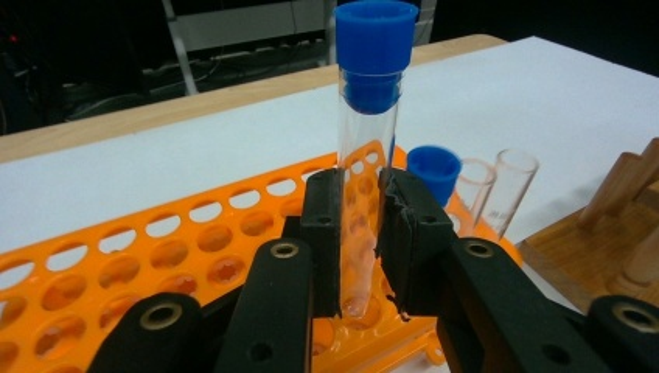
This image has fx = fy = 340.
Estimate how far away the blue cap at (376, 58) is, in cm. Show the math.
Actual span ~ 1.2 cm
Edge pixels: (338, 58), (409, 58)
Span in pixels = 409 - 338 = 71 px
Depth = focal length * actual span / span in pixels = 340 * 1.2 / 71 = 5.7 cm
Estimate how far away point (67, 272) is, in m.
0.16
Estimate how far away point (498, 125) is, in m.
0.35
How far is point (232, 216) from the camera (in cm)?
18.4
